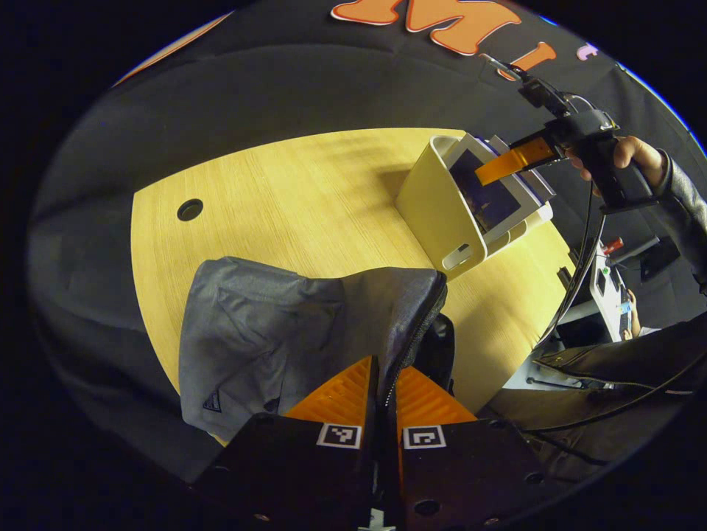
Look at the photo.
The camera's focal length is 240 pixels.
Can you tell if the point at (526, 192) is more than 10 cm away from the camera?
yep
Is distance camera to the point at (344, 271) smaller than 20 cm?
nope
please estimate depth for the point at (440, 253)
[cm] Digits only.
40.3
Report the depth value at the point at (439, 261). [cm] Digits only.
41.4
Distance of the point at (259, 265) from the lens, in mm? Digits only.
329
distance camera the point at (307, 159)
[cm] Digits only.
48.1
